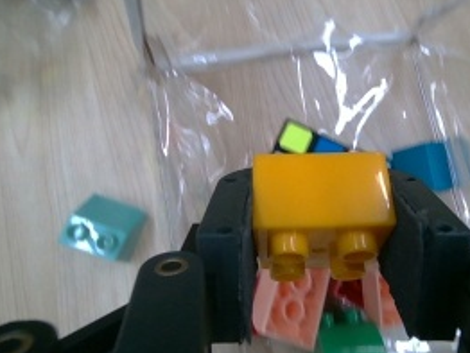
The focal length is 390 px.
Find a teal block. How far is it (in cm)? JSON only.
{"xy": [104, 224], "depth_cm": 20.9}
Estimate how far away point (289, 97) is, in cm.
27.4
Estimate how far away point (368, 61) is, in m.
0.29
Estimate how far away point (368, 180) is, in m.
0.09
